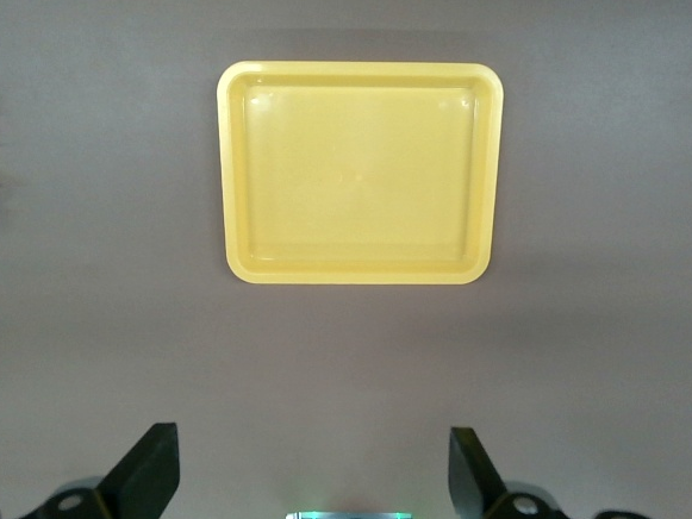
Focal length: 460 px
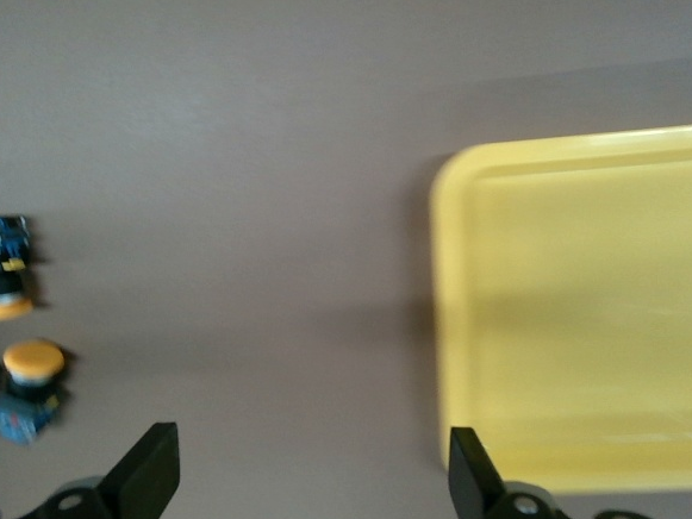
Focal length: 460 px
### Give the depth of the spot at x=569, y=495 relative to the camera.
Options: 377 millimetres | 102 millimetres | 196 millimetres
377 millimetres

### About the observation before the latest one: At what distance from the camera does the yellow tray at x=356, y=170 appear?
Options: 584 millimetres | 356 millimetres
584 millimetres

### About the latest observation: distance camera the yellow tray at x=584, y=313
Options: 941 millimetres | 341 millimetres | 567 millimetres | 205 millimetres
341 millimetres

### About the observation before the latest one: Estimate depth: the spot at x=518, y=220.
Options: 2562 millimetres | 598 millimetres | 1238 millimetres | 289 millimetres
598 millimetres

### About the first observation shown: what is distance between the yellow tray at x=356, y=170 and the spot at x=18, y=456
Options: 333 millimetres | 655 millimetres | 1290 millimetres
655 millimetres

